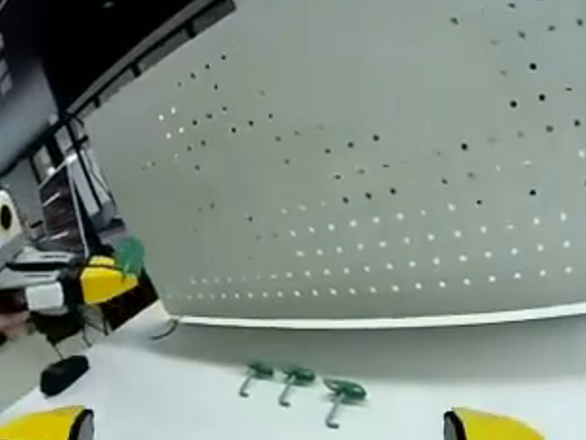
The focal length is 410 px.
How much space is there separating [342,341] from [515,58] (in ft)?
1.109

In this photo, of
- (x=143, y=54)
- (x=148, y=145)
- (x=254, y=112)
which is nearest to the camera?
(x=254, y=112)

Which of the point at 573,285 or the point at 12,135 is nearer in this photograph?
the point at 573,285

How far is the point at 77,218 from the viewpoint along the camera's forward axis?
850 millimetres

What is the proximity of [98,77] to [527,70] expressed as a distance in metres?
5.092

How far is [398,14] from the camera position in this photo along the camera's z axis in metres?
0.304

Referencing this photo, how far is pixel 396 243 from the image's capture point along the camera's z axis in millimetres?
394

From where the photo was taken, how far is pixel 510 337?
1.099 feet

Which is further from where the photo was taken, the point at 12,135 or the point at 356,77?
the point at 12,135

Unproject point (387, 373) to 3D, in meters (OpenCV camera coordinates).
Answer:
(0.091, 0.146, 0.362)

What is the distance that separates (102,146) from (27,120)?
1.041 feet

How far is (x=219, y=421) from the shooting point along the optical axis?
14.58 inches

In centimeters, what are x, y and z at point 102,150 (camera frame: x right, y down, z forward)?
(-29.8, -11.0, 58.5)

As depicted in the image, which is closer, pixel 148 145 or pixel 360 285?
pixel 360 285

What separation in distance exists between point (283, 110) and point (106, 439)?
1.361ft

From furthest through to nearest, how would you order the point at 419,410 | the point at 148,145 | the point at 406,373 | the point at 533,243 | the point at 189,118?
1. the point at 148,145
2. the point at 189,118
3. the point at 406,373
4. the point at 533,243
5. the point at 419,410

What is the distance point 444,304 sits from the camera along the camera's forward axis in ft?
1.284

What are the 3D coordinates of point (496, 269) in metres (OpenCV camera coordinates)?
(0.193, 0.046, 0.349)

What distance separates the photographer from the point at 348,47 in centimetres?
33.8

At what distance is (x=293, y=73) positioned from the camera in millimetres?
377

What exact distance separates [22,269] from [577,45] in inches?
19.90

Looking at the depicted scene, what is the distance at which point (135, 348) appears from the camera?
0.611m

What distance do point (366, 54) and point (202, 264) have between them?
363 mm
